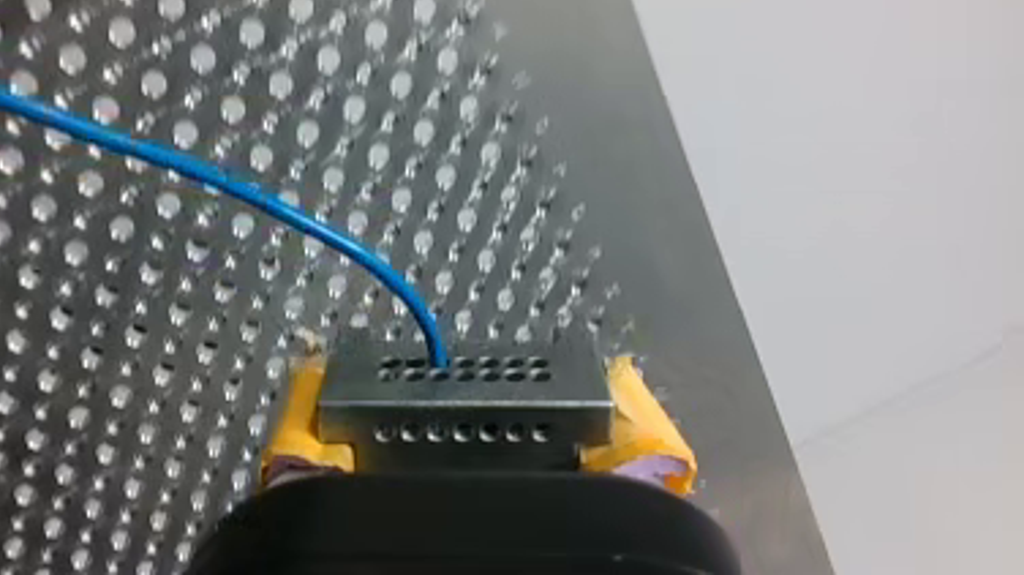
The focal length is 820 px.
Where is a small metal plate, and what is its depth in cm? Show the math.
Position in the image: (499, 412)
Opposite edges: (319, 401), (608, 397)
Size in the image = sqrt((608 - 319)**2 + (401 - 397)**2) = 289 px
Real size ~ 4.0 cm
Depth = focal length * real size / size in the image = 820 * 4.0 / 289 = 11.3 cm
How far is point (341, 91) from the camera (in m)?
0.310
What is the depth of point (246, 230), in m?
0.325
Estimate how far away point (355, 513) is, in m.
0.082
